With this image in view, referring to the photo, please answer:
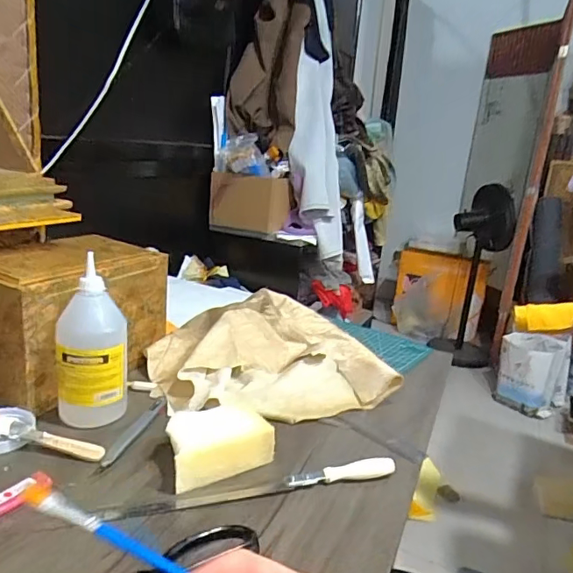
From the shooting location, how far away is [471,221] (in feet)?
8.16

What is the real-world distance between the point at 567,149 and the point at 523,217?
0.39m

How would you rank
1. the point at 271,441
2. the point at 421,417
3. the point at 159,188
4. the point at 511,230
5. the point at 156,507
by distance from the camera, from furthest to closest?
the point at 511,230, the point at 159,188, the point at 421,417, the point at 271,441, the point at 156,507

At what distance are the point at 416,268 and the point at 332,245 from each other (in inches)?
54.08

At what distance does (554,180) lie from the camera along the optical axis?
2.52 meters

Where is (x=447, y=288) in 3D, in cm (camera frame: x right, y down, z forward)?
(86.9, 1.2, 271.6)

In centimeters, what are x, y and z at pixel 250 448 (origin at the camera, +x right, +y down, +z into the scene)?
(-3.8, 17.1, 53.2)

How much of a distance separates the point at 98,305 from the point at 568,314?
3.076 feet

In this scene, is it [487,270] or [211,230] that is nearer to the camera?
[211,230]

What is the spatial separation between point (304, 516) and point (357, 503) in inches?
2.38

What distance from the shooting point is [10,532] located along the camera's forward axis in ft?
1.40

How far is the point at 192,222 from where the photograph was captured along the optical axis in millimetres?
1458

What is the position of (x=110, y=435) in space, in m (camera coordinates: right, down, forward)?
(-0.200, 0.170, 0.573)

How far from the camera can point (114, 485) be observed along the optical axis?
499 millimetres

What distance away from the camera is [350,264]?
6.172ft

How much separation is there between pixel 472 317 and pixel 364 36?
1.57 m

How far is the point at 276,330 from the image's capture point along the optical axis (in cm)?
80.2

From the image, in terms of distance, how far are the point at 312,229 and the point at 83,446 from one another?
42.84 inches

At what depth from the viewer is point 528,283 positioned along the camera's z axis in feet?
8.68

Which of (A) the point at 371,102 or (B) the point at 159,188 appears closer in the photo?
(B) the point at 159,188

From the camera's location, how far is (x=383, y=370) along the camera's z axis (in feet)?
2.35

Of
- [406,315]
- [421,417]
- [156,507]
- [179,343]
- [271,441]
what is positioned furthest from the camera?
[406,315]

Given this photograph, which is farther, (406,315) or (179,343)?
(406,315)
